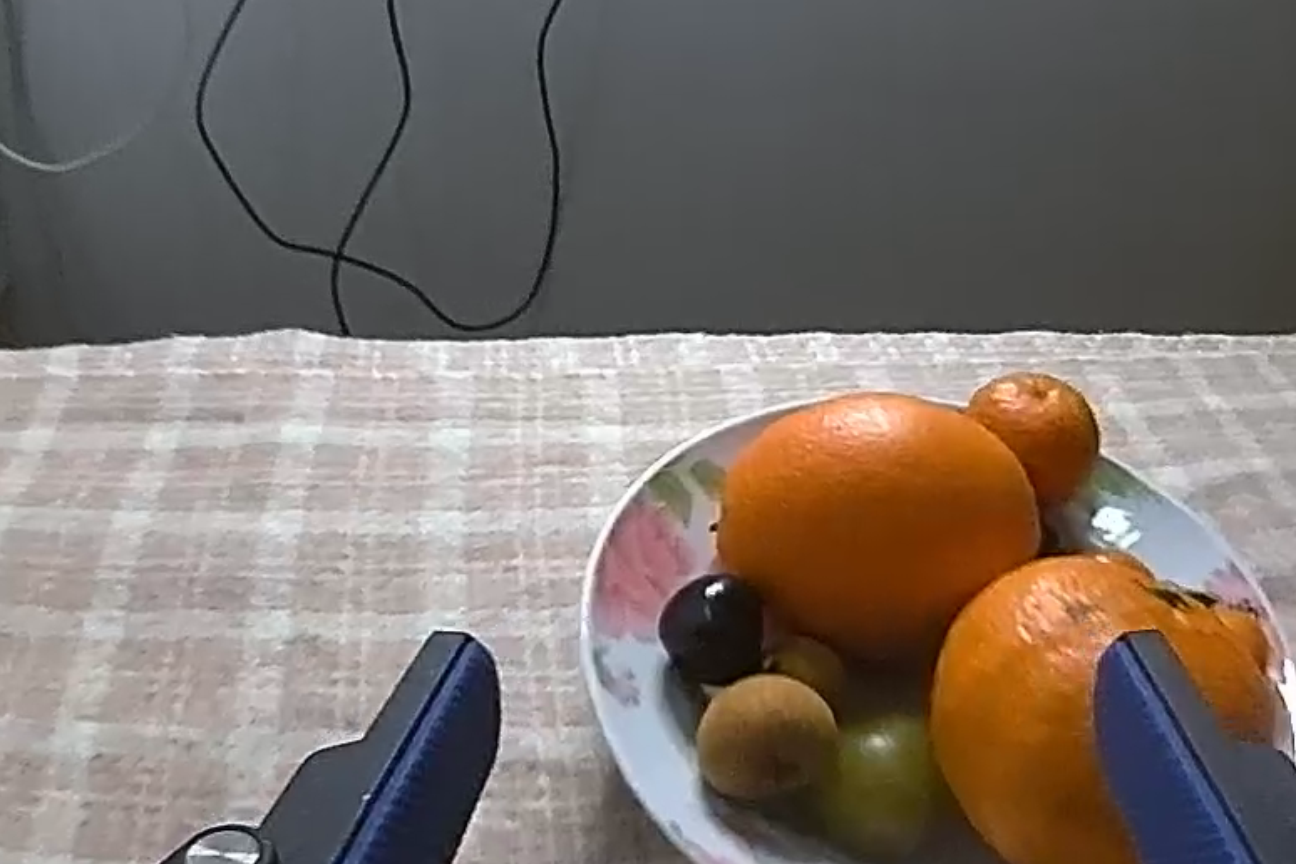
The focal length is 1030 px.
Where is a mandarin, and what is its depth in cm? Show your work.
Position in the image: (1033, 431)
Edge pixels: (1003, 375), (1085, 483)
Span in pixels = sqrt((1085 - 1003)^2 + (483 - 375)^2) = 136 px
True span: about 3.7 cm
Distance from the camera = focal length * true span / span in pixels = 1030 * 3.7 / 136 = 28.0 cm
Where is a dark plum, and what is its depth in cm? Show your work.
Position in the image: (712, 625)
Edge pixels: (666, 650), (764, 608)
Span in pixels = sqrt((764 - 666)^2 + (650 - 608)^2) = 107 px
True span: about 2.3 cm
Distance from the camera = focal length * true span / span in pixels = 1030 * 2.3 / 107 = 22.1 cm
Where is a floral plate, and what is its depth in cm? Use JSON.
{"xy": [635, 553], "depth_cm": 24.4}
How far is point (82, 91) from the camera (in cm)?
49.1
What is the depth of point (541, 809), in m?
0.213
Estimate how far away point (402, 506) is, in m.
0.283
